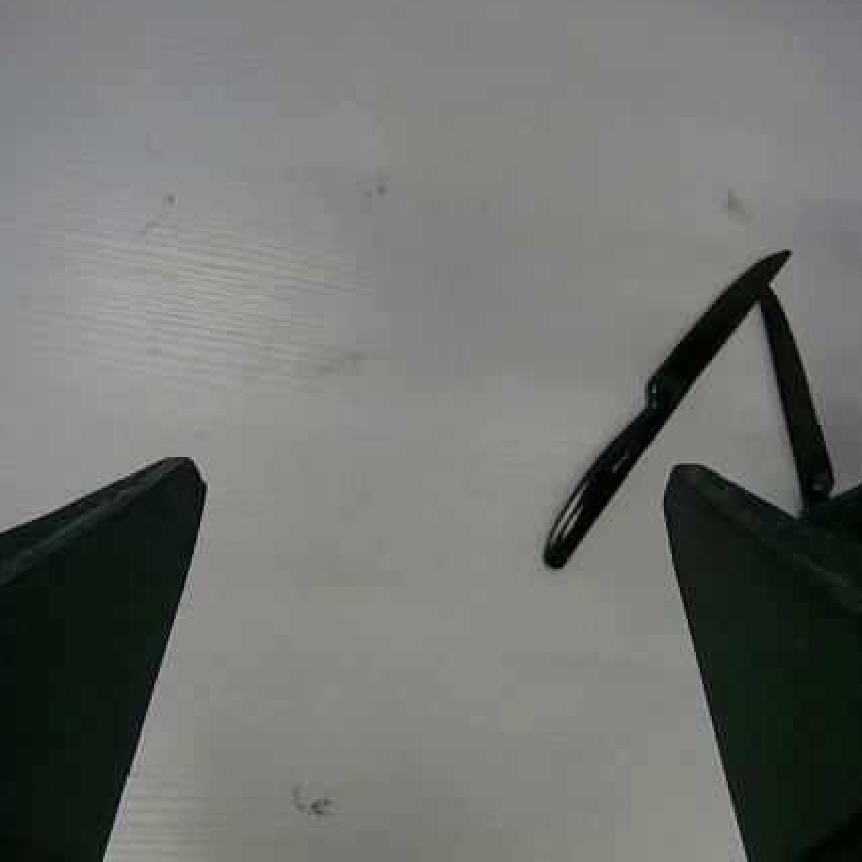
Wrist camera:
(1) How far forward until the jaws are level with the black knife @ 697,351, in millimetres? Roughly is fine.
Solution: 187 millimeters.
(2) What side-to-side motion aligns the claw with the black knife @ 697,351, in millimetres? Roughly is fine.
Solution: 123 millimeters to the right.
